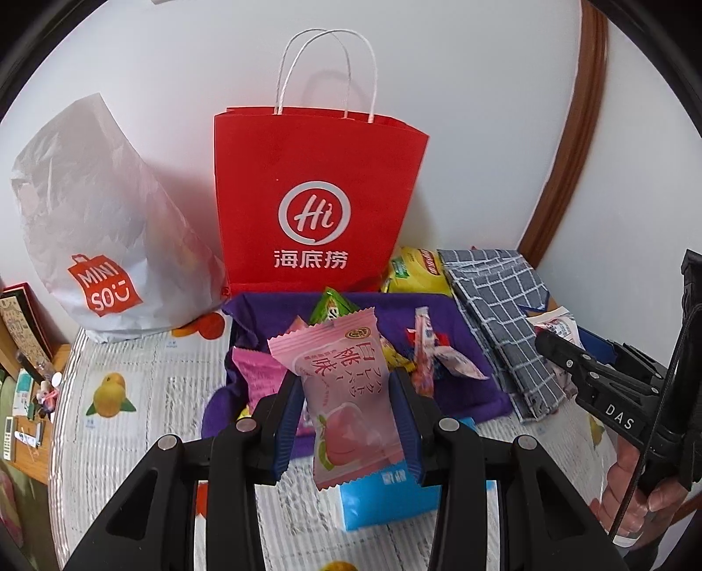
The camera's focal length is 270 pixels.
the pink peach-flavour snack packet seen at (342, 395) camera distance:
11.4 cm
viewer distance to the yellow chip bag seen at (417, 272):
44.1 cm
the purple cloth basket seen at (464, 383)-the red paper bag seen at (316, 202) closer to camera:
The red paper bag
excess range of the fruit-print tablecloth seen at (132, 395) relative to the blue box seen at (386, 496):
6.0 cm
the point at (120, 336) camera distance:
28.4 cm
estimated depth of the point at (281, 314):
37.0 cm
